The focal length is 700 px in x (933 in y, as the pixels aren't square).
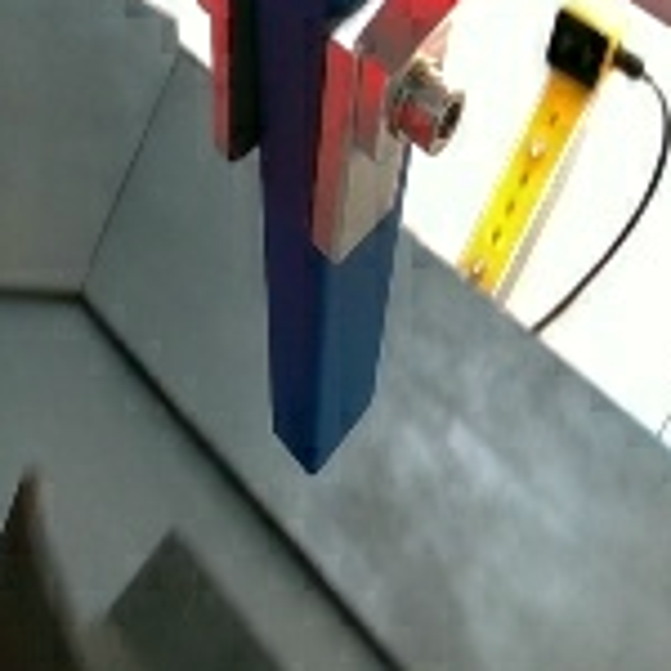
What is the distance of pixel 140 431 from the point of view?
43.0 centimetres

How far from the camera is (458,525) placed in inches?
17.05

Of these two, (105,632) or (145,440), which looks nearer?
(105,632)

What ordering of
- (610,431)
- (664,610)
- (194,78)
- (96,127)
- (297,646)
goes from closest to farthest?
(297,646) < (664,610) < (610,431) < (96,127) < (194,78)

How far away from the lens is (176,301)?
499mm

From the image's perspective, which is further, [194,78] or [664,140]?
[194,78]

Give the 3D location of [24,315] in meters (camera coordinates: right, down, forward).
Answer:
(-0.207, -0.010, 0.446)

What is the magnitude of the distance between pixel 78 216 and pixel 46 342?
9.4cm

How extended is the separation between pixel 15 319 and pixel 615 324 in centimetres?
44.8

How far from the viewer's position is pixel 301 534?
16.72 inches

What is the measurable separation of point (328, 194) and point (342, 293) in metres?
0.039

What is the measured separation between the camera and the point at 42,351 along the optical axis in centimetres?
42.6

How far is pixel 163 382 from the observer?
0.470 m

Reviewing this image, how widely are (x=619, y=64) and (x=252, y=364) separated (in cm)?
30.6

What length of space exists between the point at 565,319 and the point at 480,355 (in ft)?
0.442

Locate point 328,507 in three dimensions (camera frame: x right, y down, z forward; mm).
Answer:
(-5, 79, 434)

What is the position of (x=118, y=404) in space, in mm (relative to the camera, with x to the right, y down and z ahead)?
(-138, 33, 436)

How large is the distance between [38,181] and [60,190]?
2.1cm

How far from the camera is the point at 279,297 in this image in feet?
0.555

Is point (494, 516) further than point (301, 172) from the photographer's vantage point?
Yes

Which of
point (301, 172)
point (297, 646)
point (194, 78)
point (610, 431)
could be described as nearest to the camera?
point (301, 172)

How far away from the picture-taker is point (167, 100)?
0.593 m

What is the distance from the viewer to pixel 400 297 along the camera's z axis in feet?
1.675
